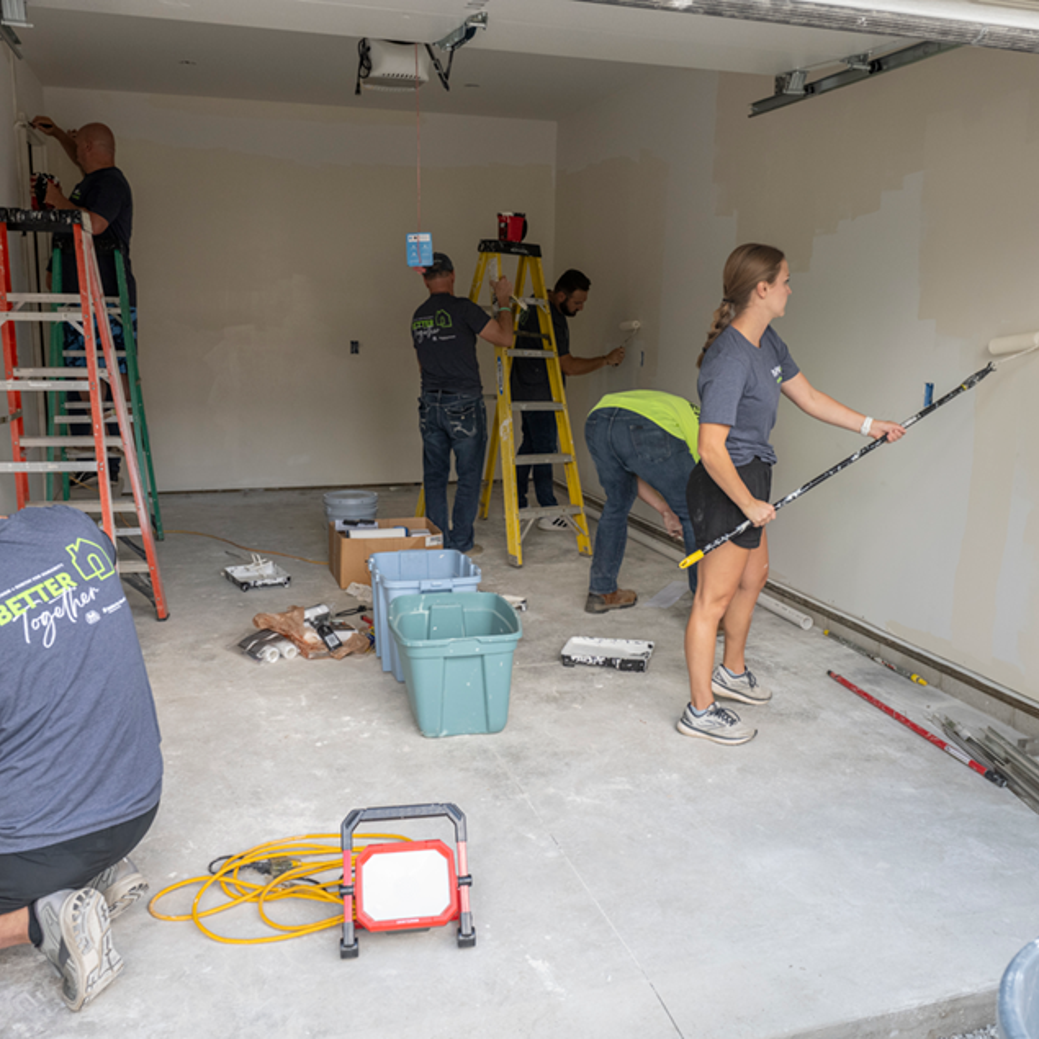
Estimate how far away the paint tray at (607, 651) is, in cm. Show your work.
Edge pixels: (561, 650), (650, 656)
Actual size ~ 33.4 cm
Size in pixels = sqrt((650 - 561)**2 + (656 - 650)**2) = 89 px
Focal length ~ 1000 px
Distance = focal length * actual size / size in pixels = 1000 * 33.4 / 89 = 375.3 cm
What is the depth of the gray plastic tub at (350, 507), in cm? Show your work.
Edge pixels: (324, 505), (377, 505)
Actual size ~ 26.2 cm
Size in pixels = 377 - 324 = 53 px
Distance = focal length * actual size / size in pixels = 1000 * 26.2 / 53 = 494.3 cm
